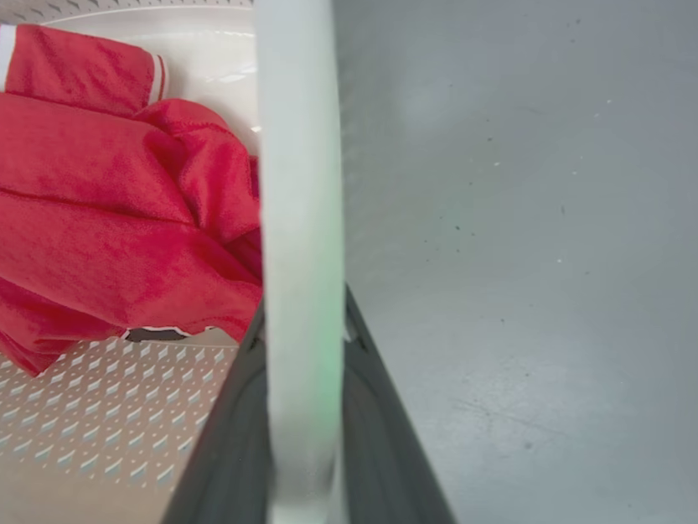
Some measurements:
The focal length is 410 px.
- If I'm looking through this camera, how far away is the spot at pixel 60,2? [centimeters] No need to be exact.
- Looks like 20 cm.
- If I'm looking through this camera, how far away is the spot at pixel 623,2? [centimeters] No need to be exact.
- Looks like 20 cm.
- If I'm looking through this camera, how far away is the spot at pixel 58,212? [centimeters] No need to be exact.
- Looks like 18 cm.
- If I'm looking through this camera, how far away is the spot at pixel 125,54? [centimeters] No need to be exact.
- Looks like 20 cm.
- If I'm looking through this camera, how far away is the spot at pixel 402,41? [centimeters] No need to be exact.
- Looks like 22 cm.
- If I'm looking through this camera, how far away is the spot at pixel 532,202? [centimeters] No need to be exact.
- Looks like 23 cm.
